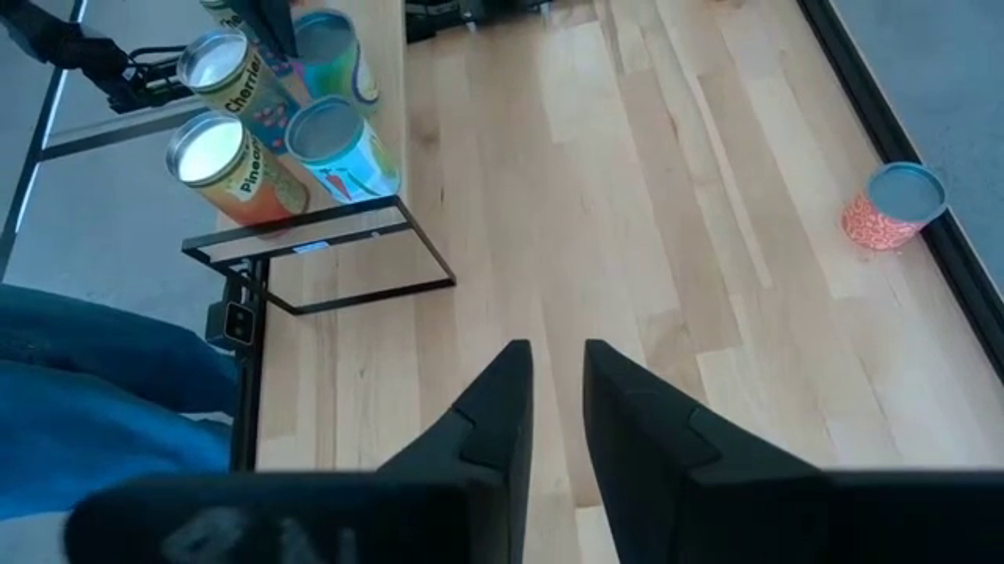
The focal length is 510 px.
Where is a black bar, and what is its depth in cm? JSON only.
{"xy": [953, 253], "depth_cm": 47.0}
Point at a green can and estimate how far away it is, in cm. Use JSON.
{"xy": [333, 65], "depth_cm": 42.7}
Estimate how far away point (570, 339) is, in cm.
52.8
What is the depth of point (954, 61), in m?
1.448
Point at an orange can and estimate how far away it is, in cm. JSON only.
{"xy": [221, 163], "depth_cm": 38.3}
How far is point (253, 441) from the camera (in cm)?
55.6
